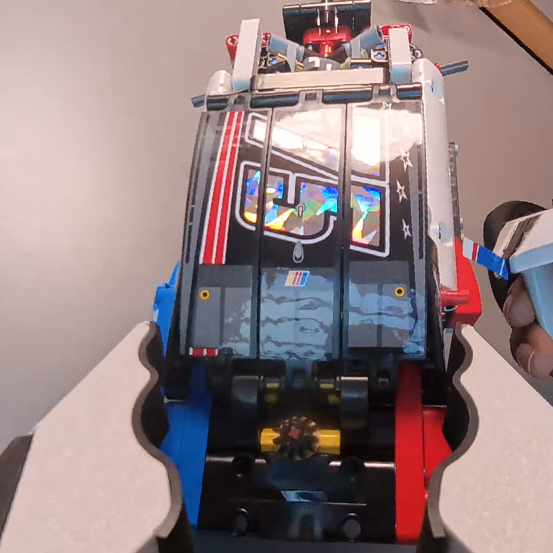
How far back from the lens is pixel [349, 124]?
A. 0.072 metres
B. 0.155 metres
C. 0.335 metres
B

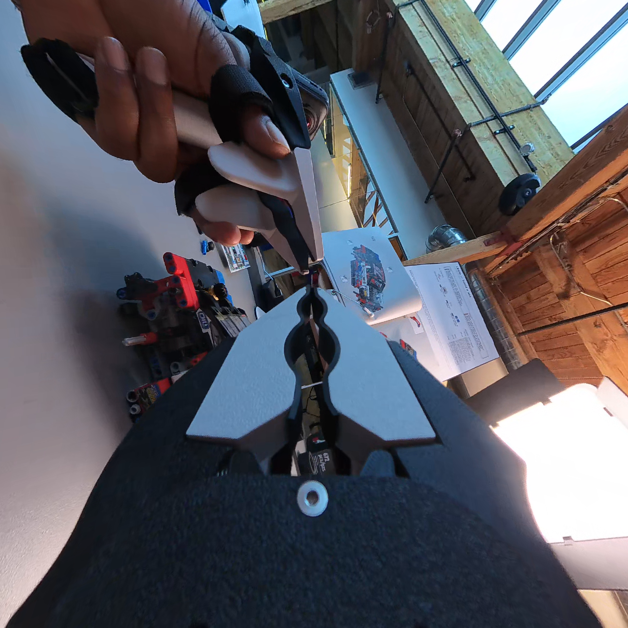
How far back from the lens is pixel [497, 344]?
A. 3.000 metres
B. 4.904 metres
A

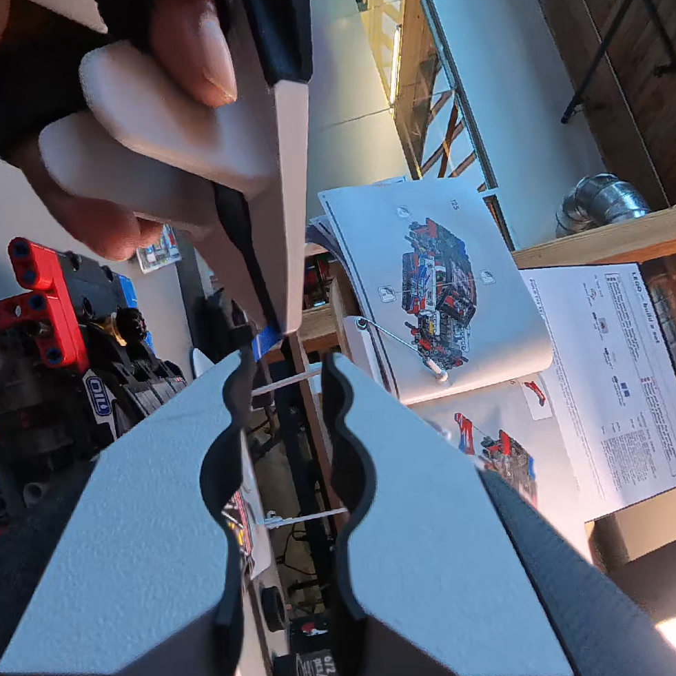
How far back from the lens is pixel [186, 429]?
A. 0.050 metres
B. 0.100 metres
B

